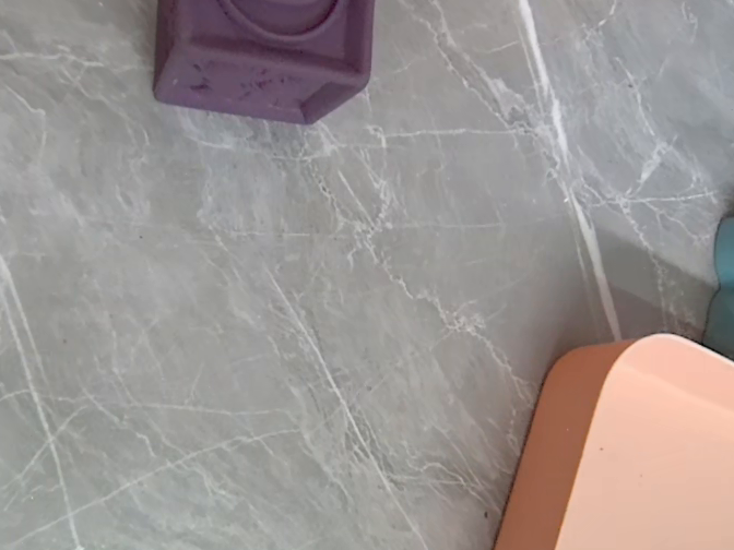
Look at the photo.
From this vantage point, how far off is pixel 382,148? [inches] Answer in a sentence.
Looking through the camera, pixel 382,148 is about 10.5 in away.
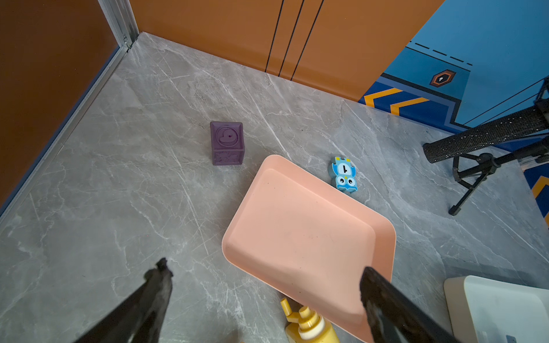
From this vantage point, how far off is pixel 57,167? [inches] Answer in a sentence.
Looking through the camera, pixel 57,167 is about 11.4 in away.
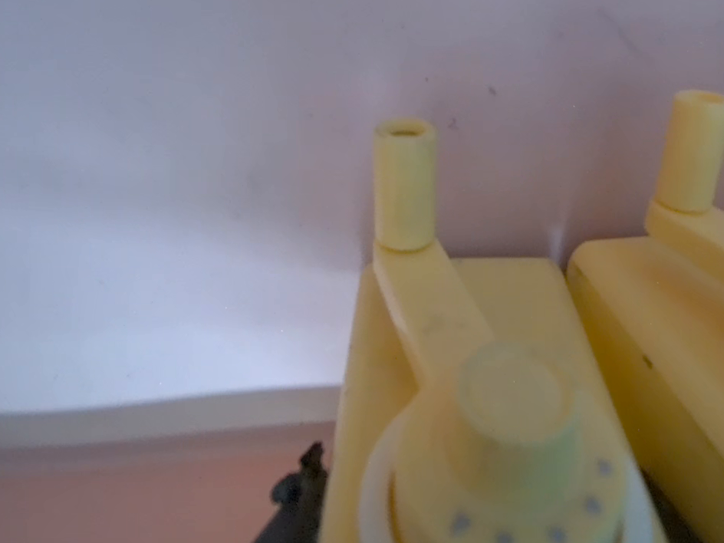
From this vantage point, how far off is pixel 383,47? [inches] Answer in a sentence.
Looking through the camera, pixel 383,47 is about 3.9 in away.
